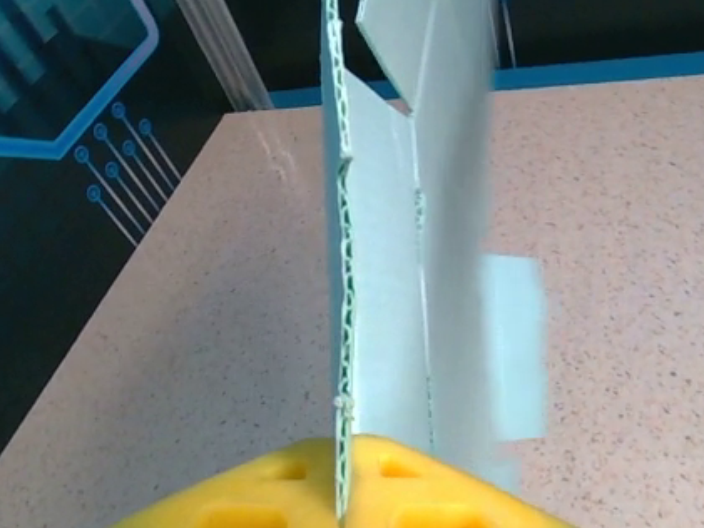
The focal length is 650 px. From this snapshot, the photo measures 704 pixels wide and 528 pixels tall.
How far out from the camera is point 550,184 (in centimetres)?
59.9

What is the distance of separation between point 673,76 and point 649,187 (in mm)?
167

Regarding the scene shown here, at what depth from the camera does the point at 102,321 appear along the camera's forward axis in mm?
674

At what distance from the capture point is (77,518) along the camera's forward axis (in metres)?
0.52

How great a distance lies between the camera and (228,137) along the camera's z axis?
2.736 feet

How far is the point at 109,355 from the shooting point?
2.091 ft

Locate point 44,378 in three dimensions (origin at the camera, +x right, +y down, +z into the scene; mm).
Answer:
(-303, 113, 634)

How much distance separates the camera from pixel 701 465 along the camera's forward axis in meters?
0.41

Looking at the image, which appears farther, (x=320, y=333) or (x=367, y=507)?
(x=320, y=333)

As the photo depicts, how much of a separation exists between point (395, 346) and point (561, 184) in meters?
0.50

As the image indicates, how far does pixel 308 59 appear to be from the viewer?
2.737ft

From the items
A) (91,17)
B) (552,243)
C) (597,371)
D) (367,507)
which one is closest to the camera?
(367,507)

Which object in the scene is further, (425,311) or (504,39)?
(504,39)

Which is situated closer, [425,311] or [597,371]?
[425,311]

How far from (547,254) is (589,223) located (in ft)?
0.15

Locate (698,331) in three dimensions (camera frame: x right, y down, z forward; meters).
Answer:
(0.242, 0.047, 0.462)

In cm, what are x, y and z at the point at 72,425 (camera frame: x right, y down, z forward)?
(-25.5, 14.7, 59.1)

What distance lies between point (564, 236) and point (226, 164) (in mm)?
424

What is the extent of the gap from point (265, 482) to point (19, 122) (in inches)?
24.67

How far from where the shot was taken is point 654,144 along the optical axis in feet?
1.93

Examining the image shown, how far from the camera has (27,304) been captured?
617mm

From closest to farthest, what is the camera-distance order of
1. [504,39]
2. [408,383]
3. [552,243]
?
1. [408,383]
2. [552,243]
3. [504,39]

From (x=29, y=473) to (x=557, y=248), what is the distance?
1.635 feet
